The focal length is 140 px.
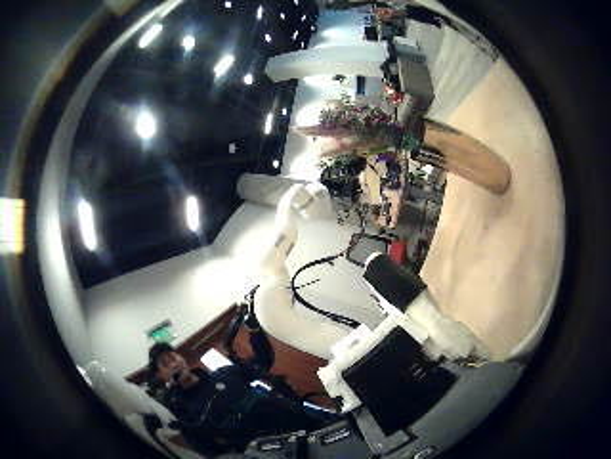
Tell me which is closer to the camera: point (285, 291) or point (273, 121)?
point (285, 291)

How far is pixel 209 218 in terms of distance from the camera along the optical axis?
107.26 inches

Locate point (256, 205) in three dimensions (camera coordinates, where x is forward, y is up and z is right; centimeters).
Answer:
(307.3, 44.5, -98.0)

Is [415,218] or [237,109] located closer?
[415,218]

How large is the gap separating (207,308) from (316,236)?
75.10 inches

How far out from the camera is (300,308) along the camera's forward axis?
1.69 m

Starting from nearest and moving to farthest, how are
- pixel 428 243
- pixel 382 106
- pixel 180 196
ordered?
pixel 428 243 → pixel 180 196 → pixel 382 106

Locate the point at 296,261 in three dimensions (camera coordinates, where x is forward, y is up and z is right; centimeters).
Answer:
(217.3, -53.6, -7.1)

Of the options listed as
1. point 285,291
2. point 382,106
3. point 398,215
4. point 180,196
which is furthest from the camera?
point 382,106

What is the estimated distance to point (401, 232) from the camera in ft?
6.67

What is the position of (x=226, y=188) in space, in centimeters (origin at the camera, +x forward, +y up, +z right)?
(293.2, 83.2, -167.0)

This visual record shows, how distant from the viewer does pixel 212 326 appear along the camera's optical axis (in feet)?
3.39

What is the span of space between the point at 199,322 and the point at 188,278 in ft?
2.77

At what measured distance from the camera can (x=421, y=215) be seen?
6.071 ft

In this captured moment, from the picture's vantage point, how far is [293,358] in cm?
92.5

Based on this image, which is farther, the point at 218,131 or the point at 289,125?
the point at 289,125

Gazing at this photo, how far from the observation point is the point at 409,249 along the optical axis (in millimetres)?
2002

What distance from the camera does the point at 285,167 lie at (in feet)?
13.64

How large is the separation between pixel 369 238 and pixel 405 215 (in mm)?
801

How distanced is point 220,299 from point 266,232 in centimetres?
139.2

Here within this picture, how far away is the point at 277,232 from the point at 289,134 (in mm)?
4501

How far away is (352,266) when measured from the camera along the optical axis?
213.2cm

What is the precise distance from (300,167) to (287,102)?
227.7 centimetres
